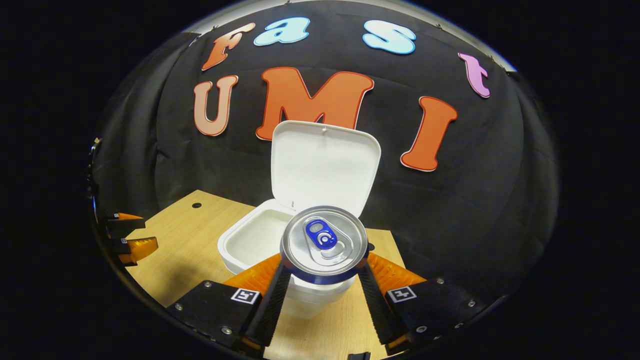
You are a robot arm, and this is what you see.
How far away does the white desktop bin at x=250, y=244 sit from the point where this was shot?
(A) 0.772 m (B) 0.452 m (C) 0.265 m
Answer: C
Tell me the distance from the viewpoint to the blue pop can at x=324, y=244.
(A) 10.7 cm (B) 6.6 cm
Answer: A
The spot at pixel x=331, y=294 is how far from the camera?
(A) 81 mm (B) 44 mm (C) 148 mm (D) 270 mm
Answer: C
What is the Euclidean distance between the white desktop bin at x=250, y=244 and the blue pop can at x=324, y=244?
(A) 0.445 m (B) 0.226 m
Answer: B
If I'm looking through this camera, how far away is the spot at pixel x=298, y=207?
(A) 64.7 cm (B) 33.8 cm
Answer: B
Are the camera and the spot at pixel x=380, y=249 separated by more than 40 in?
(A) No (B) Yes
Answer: A
